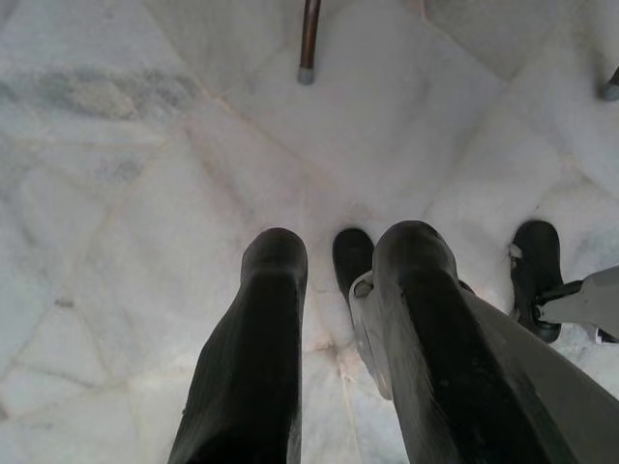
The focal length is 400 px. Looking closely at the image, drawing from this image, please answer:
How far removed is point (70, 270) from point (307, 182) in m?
0.412

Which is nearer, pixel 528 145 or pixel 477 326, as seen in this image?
pixel 477 326

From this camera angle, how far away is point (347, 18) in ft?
1.952

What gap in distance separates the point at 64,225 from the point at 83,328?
171 mm

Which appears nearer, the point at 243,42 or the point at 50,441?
the point at 243,42

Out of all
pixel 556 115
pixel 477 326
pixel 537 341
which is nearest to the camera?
pixel 477 326

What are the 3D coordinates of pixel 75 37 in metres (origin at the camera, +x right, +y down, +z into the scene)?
(-0.372, -0.307, 0.616)

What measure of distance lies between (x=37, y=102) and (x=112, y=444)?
0.576 metres

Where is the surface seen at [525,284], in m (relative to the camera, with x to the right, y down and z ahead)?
(0.313, 0.078, 0.576)

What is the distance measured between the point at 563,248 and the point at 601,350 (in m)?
0.173

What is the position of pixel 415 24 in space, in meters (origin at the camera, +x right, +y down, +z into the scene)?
(0.156, -0.315, 0.594)

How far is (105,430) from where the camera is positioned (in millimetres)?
658

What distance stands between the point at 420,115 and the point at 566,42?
24.5 centimetres

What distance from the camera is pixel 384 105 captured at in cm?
60.1

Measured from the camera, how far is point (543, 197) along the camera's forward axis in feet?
1.975

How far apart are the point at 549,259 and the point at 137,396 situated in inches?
26.92

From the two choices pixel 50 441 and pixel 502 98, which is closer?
pixel 502 98

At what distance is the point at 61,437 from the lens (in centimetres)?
66.3

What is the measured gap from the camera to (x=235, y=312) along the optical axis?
0.235 feet

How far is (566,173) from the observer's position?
599mm

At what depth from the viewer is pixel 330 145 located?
1.989 feet

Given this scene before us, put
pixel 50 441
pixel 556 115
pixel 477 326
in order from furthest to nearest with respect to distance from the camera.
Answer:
pixel 50 441, pixel 556 115, pixel 477 326

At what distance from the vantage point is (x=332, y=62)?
1.966 ft
